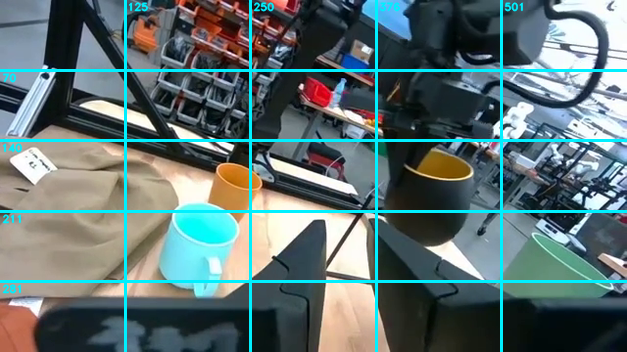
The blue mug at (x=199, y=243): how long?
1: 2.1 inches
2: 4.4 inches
2
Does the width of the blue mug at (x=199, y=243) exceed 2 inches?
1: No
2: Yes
2
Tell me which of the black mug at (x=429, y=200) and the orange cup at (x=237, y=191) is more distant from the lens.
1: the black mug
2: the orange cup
2
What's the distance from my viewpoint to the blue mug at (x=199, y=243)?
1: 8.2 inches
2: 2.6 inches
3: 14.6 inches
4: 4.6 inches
3
